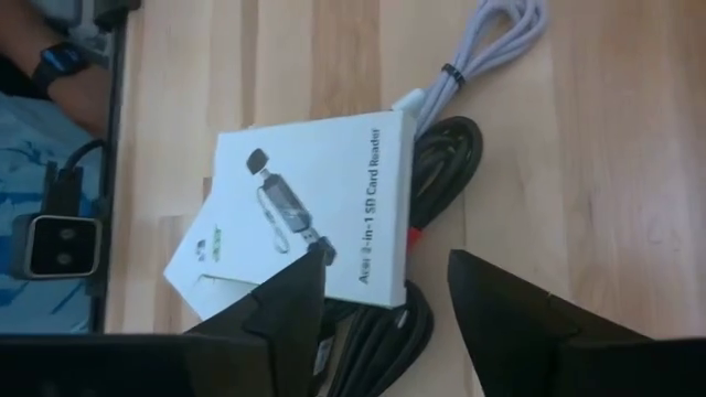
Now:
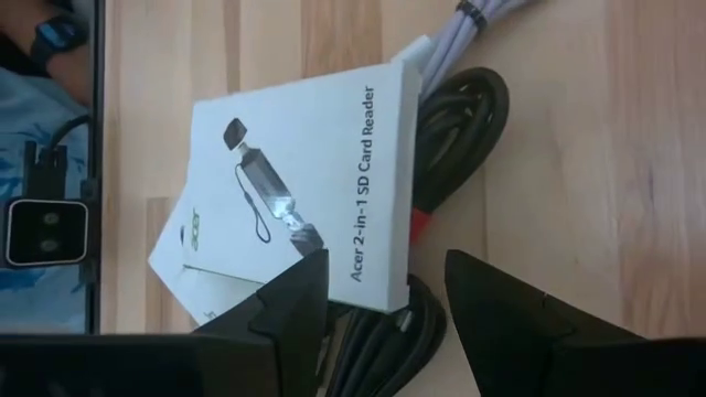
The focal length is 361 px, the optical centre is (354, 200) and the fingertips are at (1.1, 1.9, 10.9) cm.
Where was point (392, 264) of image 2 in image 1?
[394, 268]
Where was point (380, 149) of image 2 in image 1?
[384, 177]
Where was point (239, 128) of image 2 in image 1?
[262, 157]
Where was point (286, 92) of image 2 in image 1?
[303, 128]
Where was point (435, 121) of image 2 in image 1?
[425, 156]
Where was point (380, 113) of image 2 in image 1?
[384, 149]
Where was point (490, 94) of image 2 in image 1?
[469, 136]
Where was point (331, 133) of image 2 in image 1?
[343, 164]
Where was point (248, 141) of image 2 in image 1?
[270, 168]
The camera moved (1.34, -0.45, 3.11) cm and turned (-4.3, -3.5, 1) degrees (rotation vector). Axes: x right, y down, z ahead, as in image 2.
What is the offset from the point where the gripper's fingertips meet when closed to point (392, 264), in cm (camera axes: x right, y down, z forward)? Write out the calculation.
Match in image 1: (394, 268)
Lens distortion: small
Without the rotation = (394, 268) rotated by (4.3, 3.5, -1) degrees = (417, 240)
Parallax in x = 417 - 392 = 25 px
Pixels from centre = 417 - 354 = 63 px
Depth = (focal length * move right - pixels from centre * move ahead) / parallax = (361 * 1.34 - 63 * 3.11) / 25 = (483.74 - 195.93) / 25 = 287.81 / 25 = 11.5 cm
Right of the camera = (x - centre x) * depth / focal length = (392 - 354) * 11.5 / 361 = 1.2 cm
Down from the camera = (y - centre y) * depth / focal length = (264 - 200) * 11.5 / 361 = 2.0 cm
Offset = (right, down, depth) - fingertips = (1.2, 2.0, 11.5) - (1.1, 1.9, 10.9) = (0.1, 0.1, 0.6) cm
Is that point where the fingertips would close? yes
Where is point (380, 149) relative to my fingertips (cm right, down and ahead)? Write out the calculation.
Match in image 1: (384, 177)
Lens distortion: small
Without the rotation = (384, 177) rotated by (4.3, 3.5, -1) degrees = (406, 149)
Parallax in x = 406 - 380 = 26 px
Pixels from centre = 406 - 354 = 52 px
Depth = (focal length * move right - pixels from centre * move ahead) / parallax = (361 * 1.34 - 52 * 3.11) / 26 = (483.74 - 161.72) / 26 = 322.02 / 26 = 12.4 cm
Right of the camera = (x - centre x) * depth / focal length = (380 - 354) * 12.4 / 361 = 0.9 cm
Down from the camera = (y - centre y) * depth / focal length = (149 - 200) * 12.4 / 361 = -1.8 cm
Offset = (right, down, depth) - fingertips = (0.9, -1.8, 12.4) - (1.1, 1.9, 10.9) = (-0.2, -3.7, 1.5) cm
Is that point where the fingertips would close? no
